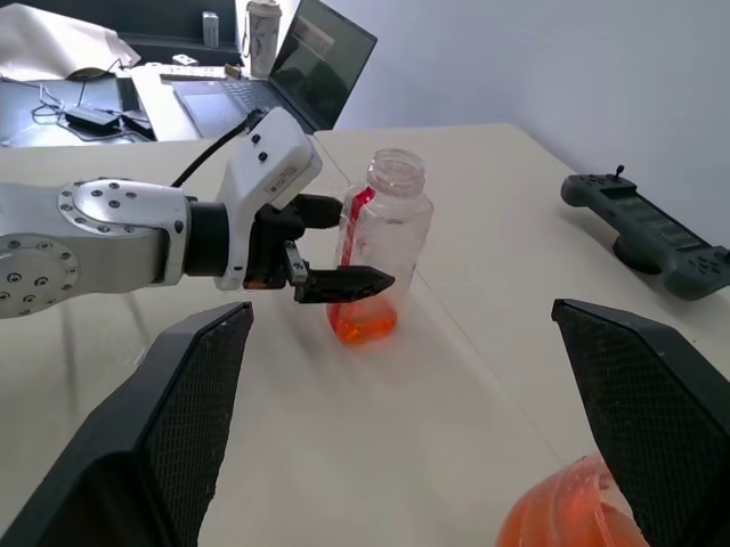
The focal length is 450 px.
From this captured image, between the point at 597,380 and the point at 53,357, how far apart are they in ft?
1.152

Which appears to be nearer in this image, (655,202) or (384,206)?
(384,206)

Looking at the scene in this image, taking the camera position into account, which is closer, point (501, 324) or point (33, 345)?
point (33, 345)

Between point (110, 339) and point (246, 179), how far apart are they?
0.179 meters

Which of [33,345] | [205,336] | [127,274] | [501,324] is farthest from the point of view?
[501,324]

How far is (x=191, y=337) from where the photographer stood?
3.00 inches

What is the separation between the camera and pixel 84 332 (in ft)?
1.097

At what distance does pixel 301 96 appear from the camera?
1055 millimetres

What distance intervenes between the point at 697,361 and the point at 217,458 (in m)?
0.080

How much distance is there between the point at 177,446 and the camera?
6.4 cm

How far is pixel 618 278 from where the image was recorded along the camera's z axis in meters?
0.516

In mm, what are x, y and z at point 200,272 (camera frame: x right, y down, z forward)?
(-99, -1, 277)

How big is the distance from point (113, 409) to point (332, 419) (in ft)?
0.895

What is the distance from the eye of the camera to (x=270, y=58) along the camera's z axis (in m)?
1.173

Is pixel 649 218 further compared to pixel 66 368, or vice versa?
pixel 649 218

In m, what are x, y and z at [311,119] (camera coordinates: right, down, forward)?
(-0.109, -0.354, 1.017)

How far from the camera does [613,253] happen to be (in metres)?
0.553

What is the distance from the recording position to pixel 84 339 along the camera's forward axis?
1.084 ft

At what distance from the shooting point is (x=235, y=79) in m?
1.158

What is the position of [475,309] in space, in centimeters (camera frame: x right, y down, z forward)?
(11.1, 3.3, 43.5)

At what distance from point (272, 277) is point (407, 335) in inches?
5.94

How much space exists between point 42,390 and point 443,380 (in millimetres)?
287

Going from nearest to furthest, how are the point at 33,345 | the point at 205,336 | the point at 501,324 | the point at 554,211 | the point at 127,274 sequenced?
the point at 205,336
the point at 127,274
the point at 33,345
the point at 501,324
the point at 554,211
